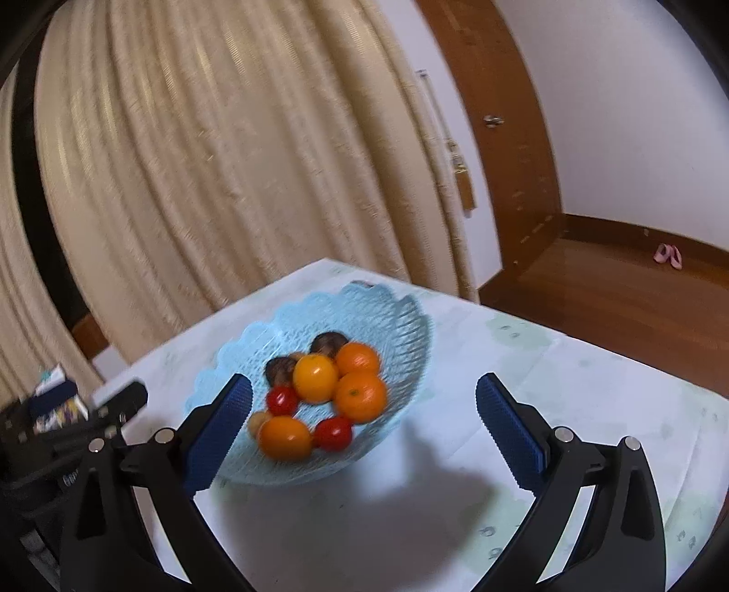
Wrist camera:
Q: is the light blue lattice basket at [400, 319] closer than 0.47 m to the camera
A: yes
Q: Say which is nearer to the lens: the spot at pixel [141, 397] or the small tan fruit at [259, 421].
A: spot at pixel [141, 397]
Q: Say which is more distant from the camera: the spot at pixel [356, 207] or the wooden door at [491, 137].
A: wooden door at [491, 137]
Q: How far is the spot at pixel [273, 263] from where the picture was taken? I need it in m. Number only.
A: 0.703
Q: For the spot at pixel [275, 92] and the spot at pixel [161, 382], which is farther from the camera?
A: spot at pixel [275, 92]
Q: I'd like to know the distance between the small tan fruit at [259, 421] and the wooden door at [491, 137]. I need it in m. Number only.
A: 1.589
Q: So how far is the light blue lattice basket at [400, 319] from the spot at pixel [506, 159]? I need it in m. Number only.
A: 1.545
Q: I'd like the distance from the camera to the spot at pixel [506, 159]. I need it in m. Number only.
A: 1.290
